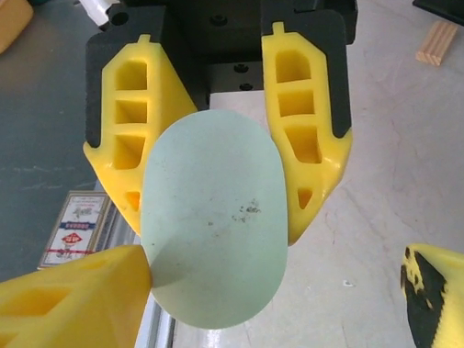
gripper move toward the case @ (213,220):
1.6 centimetres to the left, then 1.0 centimetres up, then 0.6 centimetres forward
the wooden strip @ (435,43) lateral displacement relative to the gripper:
19.9 centimetres to the right
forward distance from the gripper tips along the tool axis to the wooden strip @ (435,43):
36.9 centimetres
